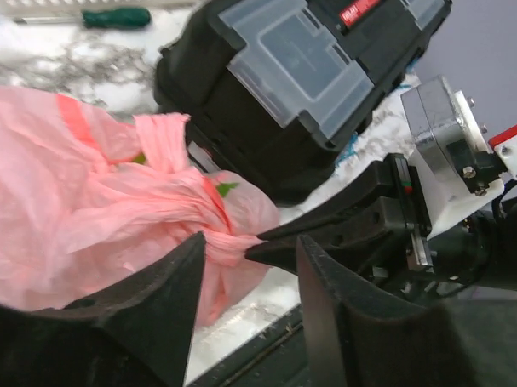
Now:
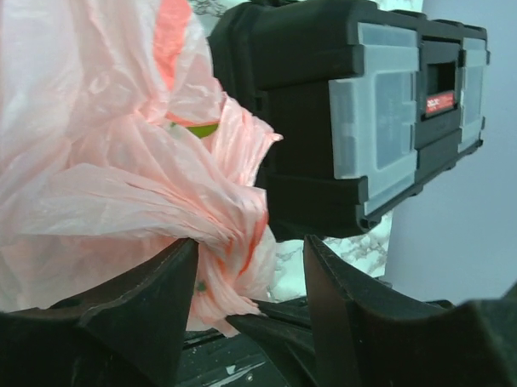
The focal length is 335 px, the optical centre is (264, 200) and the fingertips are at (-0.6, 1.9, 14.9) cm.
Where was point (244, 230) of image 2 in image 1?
[199, 196]
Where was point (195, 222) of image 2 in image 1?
[161, 207]
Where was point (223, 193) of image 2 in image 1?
[167, 183]
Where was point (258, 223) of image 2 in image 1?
[204, 187]
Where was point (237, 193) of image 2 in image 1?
[175, 177]
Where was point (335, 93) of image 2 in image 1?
[236, 73]
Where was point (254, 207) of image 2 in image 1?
[192, 179]
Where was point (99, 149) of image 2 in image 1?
[84, 205]
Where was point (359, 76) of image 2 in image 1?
[242, 49]
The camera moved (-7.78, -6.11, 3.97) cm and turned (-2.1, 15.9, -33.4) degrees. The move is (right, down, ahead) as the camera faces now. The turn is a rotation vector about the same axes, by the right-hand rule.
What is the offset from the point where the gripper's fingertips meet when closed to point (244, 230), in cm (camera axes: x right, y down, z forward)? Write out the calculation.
Same point in image 1: (199, 196)
Lens distortion: small
Without the rotation = (199, 196) rotated by (2.1, -15.9, 33.4) degrees = (118, 117)
Shift in x = 118 - 244 = -126 px
Pixels from centre = 118 - 264 = -146 px
Depth = (focal length · move right - pixels from centre · move ahead) / shift = (335 · (-7.78) - (-146) · 3.97) / (-126) = (-2606.3 - (-579.62)) / (-126) = -2026.68 / (-126) = 16.1 cm
Right of the camera = (x - centre x) · depth / focal length = (244 - 264) · 16.1 / 335 = -1.0 cm
Down from the camera = (y - centre y) · depth / focal length = (230 - 200) · 16.1 / 335 = 1.4 cm
Offset = (right, down, depth) - fingertips = (-1.0, 1.4, 16.1) - (-0.6, 1.9, 14.9) = (-0.4, -0.5, 1.2) cm
Between the fingers? maybe
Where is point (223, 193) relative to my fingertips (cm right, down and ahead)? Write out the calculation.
Same point in image 1: (167, 183)
Lens distortion: small
Without the rotation = (167, 183) rotated by (2.1, -15.9, 33.4) degrees = (93, 83)
Shift in x = 93 - 223 = -130 px
Pixels from centre = 93 - 264 = -171 px
Depth = (focal length · move right - pixels from centre · move ahead) / shift = (335 · (-7.78) - (-171) · 3.97) / (-130) = (-2606.3 - (-678.87)) / (-130) = -1927.43 / (-130) = 14.8 cm
Right of the camera = (x - centre x) · depth / focal length = (223 - 264) · 14.8 / 335 = -1.8 cm
Down from the camera = (y - centre y) · depth / focal length = (193 - 200) · 14.8 / 335 = -0.3 cm
Offset = (right, down, depth) - fingertips = (-1.8, -0.3, 14.8) - (-0.6, 1.9, 14.9) = (-1.2, -2.2, -0.1) cm
Between the fingers? no
